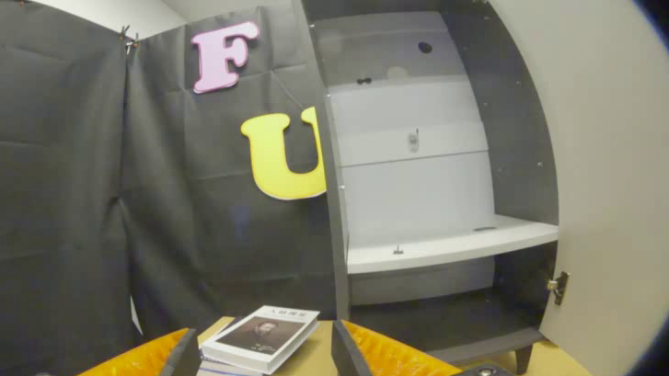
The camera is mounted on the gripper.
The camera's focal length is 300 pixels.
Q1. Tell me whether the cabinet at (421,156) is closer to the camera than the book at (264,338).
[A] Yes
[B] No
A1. B

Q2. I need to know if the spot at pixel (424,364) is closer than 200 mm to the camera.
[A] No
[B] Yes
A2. B

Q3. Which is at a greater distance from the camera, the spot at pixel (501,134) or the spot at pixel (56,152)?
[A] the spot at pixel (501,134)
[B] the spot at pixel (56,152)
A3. B

